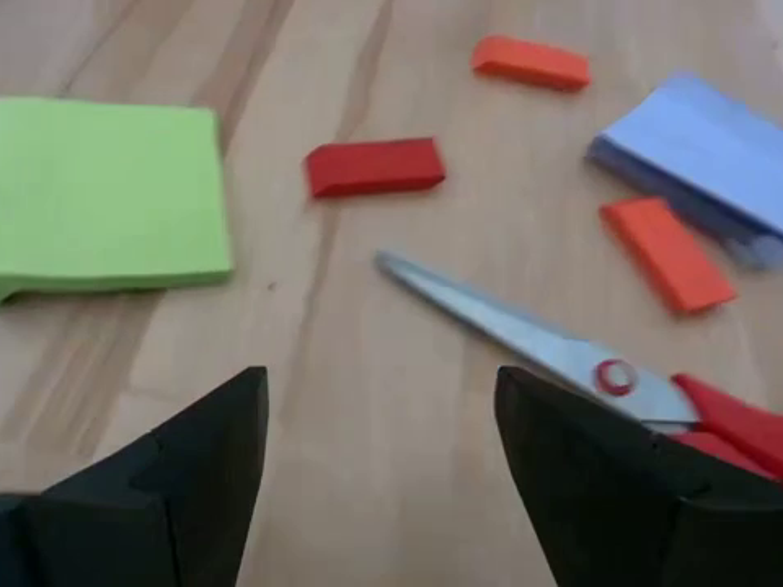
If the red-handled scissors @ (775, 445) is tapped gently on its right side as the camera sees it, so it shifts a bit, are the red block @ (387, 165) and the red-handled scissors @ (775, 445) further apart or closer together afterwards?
Closer together.
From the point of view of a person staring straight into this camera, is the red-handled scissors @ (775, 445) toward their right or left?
Left.
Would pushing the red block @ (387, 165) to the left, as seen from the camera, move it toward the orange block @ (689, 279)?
No.
